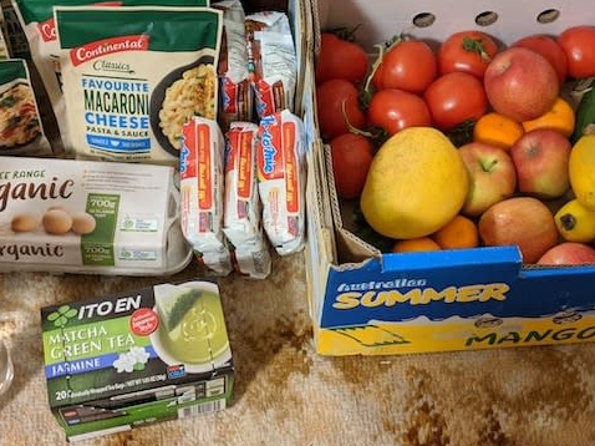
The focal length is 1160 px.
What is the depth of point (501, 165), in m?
1.03
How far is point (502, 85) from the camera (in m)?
1.05
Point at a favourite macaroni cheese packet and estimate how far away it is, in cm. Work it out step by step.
Position in the image: (136, 79)
Edges: (66, 143), (214, 9)
Apparent span = √((214 − 66)² + (143 − 9)²) = 200 px
Real span ≈ 17.7 cm
Depth = focal length × real span / apparent span = 1160 × 17.7 / 200 = 102.7 cm
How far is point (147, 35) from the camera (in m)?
1.00
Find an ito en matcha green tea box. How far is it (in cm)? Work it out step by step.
Position in the image: (136, 358)
Edges: (46, 378), (225, 338)
Apparent span = √((225 − 46)² + (378 − 338)²) = 183 px
Real span ≈ 14.8 cm
Depth = focal length × real span / apparent span = 1160 × 14.8 / 183 = 93.8 cm
